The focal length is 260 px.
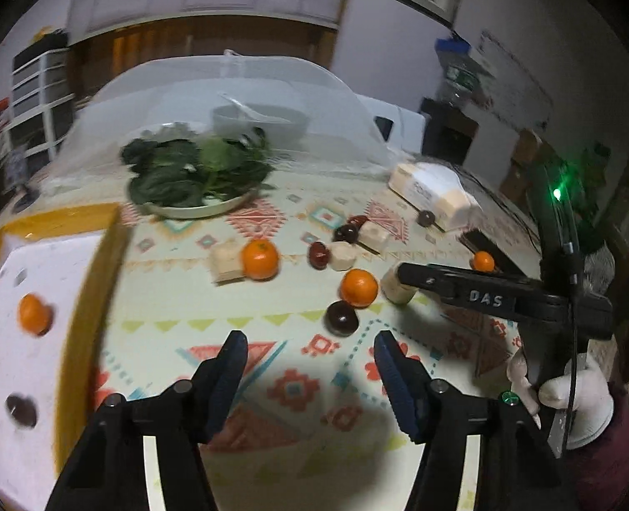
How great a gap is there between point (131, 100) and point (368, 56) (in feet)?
4.426

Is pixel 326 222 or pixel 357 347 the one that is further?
pixel 326 222

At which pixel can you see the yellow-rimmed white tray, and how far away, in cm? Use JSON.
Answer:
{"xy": [104, 277], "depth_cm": 16.9}

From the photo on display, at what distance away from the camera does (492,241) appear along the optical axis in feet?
1.256

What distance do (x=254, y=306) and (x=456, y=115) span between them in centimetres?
165.9

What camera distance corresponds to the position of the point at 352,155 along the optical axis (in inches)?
17.47

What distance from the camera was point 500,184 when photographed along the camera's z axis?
2179mm

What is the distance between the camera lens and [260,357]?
0.177 m

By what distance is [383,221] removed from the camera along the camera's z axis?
1.187 ft

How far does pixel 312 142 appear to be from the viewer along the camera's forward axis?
0.423 metres

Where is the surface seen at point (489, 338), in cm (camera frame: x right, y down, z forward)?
(20.1, 9.1, 23.1)

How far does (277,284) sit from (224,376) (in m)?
0.153

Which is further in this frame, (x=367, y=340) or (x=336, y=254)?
(x=336, y=254)

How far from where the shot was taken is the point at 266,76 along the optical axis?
41.4 centimetres

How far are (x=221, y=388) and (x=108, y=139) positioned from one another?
20.58 inches

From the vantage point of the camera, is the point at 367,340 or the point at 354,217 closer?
the point at 367,340

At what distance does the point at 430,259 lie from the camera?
316mm

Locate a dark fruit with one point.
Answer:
(21, 410)

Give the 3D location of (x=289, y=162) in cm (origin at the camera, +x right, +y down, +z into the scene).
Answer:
(-4.3, -16.0, 42.1)
